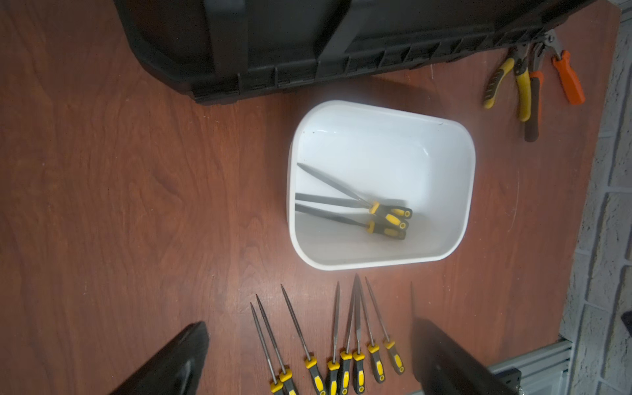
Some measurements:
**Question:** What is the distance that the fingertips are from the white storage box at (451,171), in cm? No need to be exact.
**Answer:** ~30cm

